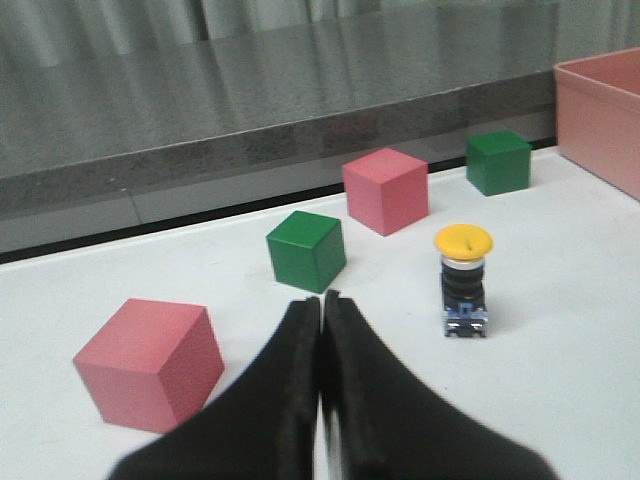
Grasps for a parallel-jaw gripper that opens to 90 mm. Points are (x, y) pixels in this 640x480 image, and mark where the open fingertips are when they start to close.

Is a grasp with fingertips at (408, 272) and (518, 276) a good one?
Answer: Yes

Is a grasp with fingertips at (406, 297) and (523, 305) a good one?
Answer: No

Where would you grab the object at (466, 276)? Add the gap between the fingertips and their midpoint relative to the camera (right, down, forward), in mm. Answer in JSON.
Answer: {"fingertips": [[418, 271], [507, 276]], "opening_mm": 59, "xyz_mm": [99, 38, 345]}

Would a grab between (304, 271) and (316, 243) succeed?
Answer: No

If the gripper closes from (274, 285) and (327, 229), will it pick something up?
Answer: Yes

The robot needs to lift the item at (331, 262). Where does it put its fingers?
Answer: [[262, 253], [359, 258]]

